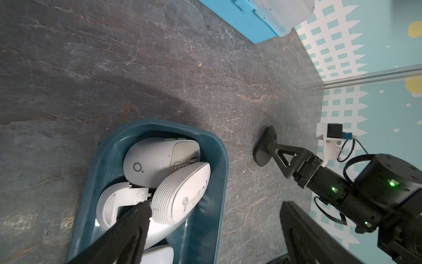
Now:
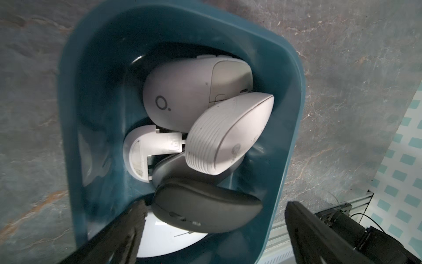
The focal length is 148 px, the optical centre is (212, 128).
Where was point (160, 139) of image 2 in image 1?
[131, 193]
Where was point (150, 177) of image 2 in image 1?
hidden
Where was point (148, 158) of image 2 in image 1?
[118, 208]
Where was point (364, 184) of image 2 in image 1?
hidden
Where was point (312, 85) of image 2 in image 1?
[243, 150]
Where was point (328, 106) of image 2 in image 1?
[257, 164]
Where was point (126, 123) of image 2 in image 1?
[106, 181]
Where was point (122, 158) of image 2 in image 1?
[95, 209]
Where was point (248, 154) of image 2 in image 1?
[198, 204]
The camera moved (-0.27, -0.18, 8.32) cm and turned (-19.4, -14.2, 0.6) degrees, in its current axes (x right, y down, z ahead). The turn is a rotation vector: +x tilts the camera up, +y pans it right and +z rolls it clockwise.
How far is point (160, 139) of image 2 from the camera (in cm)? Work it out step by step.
Match in image 1: (131, 193)
Lens distortion: small
Corrected for the turn = (131, 193) rotated by (19.4, 14.2, -0.6) degrees = (179, 136)
Parallax in x = 179 - 160 = 19 px
Pixels from centre = 179 - 212 = -33 px
Depth = (focal length · move right - pixels from centre · move ahead) / parallax = (148 · (-0.27) - (-33) · 8.32) / 19 = (-39.96 - (-274.56)) / 19 = 234.6 / 19 = 12.3 cm
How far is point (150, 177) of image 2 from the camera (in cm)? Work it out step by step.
Match in image 1: hidden, so can't triangulate
Depth ≈ 14.3 cm
